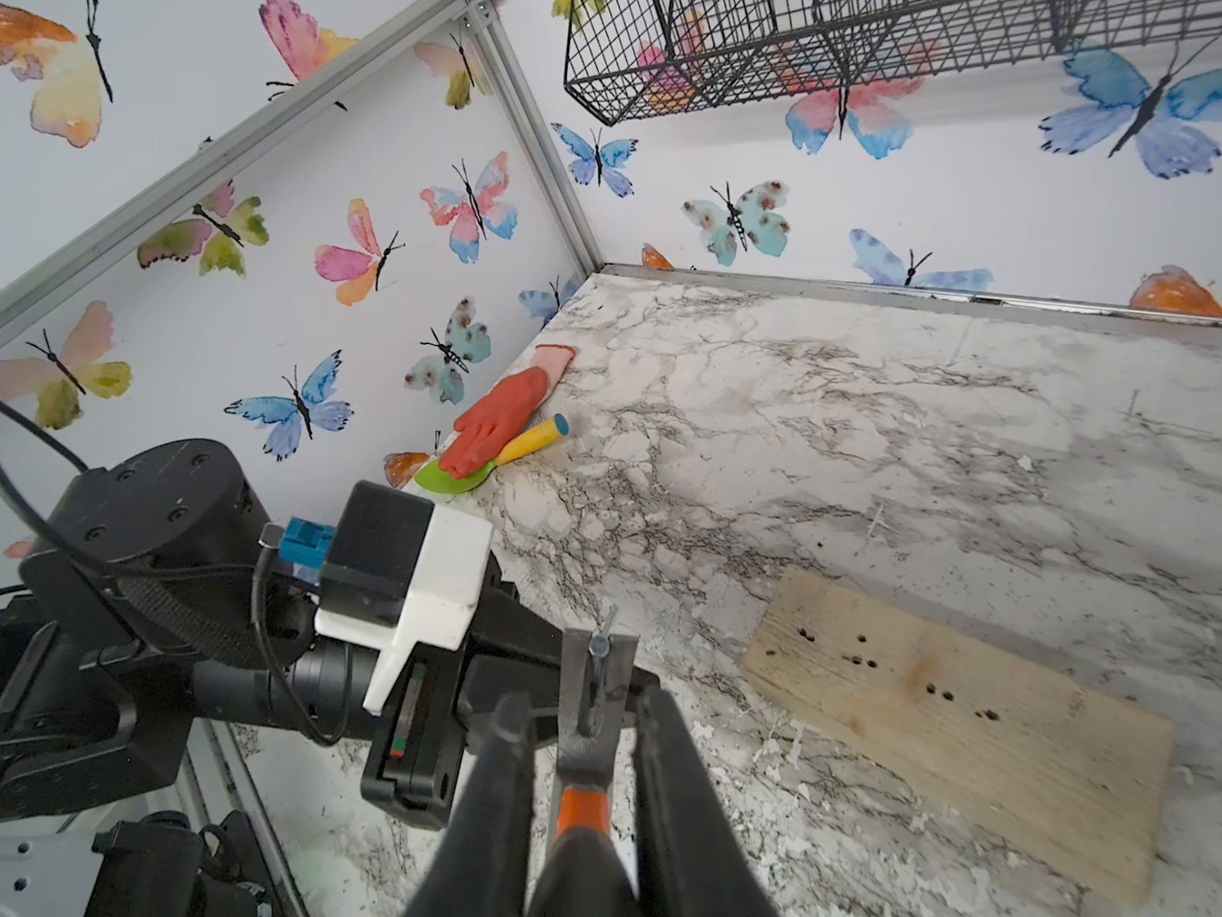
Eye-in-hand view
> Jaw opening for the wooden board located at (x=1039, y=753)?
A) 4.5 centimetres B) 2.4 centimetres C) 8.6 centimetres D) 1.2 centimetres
C) 8.6 centimetres
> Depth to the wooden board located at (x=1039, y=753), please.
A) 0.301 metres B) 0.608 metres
A) 0.301 metres
